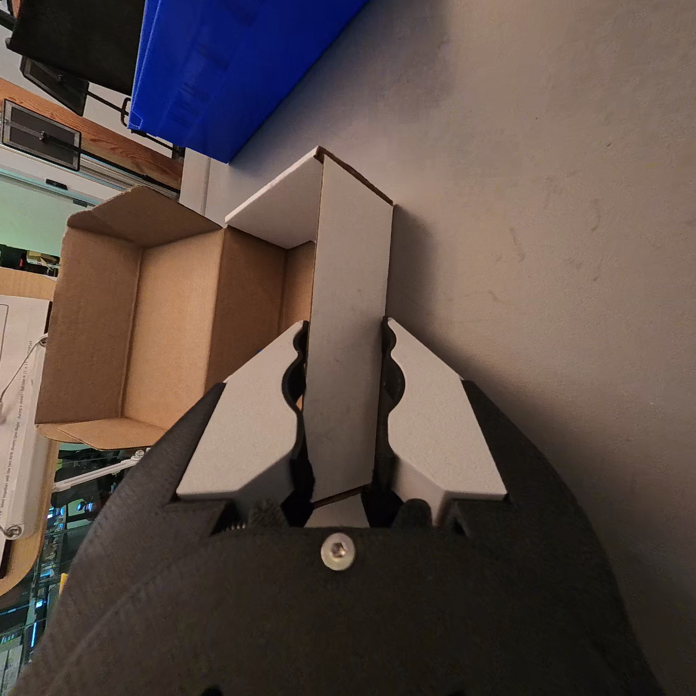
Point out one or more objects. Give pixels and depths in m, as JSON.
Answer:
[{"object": "blue bin", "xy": [226, 75], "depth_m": 0.250}, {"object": "grey table", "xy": [546, 226], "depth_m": 0.107}, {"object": "open mailer box", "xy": [350, 301], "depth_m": 0.135}]

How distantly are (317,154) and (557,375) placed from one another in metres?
0.128

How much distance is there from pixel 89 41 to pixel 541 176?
39.77 inches

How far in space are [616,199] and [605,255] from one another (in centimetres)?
1.8

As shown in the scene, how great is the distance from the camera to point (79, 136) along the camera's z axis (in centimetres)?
182.5

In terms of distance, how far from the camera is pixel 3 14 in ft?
3.677

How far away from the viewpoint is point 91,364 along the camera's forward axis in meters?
0.229

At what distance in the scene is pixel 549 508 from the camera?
0.197ft

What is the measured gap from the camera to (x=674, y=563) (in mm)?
77

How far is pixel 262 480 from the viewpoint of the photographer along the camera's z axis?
0.066m

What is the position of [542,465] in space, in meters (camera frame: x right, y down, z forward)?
(0.045, 0.027, 0.068)

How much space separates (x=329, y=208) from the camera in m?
0.125

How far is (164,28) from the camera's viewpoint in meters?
0.212

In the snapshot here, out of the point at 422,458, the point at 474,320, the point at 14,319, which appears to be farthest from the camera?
the point at 14,319

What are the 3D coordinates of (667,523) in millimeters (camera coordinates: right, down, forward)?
(86, 47, 78)

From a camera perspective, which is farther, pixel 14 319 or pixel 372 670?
pixel 14 319

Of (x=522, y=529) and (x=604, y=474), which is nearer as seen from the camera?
(x=522, y=529)

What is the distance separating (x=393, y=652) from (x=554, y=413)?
0.292 feet
